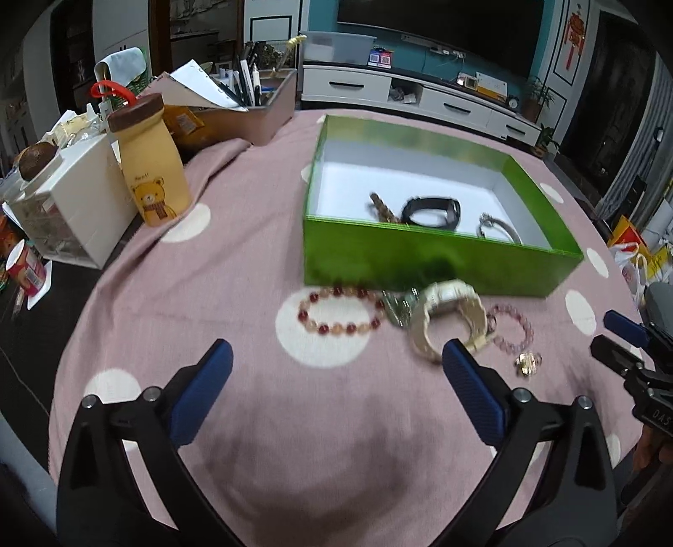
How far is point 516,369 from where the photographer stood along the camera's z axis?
0.573 feet

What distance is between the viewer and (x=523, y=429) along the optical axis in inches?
1.83

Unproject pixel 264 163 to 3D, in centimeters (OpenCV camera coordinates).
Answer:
(-9.9, -14.3, 32.9)

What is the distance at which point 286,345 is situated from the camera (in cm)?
17.9

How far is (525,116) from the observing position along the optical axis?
1548 mm

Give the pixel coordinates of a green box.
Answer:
(421, 257)

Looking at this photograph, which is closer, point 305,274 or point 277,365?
point 277,365

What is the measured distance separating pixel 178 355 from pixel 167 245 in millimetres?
121

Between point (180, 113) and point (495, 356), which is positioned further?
point (180, 113)

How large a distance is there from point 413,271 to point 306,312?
0.087 m

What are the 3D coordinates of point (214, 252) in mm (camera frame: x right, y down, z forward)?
(-114, -13, 224)

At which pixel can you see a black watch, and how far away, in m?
(431, 213), 0.289 m

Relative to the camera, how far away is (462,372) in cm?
8.7

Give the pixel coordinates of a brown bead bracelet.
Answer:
(381, 206)

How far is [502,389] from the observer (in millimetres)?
67

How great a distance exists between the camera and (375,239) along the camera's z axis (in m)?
0.165

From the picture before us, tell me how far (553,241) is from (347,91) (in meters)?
1.732

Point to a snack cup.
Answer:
(25, 269)

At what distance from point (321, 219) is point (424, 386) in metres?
0.138

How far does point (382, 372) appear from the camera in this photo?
172 millimetres

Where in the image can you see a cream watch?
(450, 314)

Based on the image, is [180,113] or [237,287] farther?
[180,113]

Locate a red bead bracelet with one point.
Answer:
[339,309]
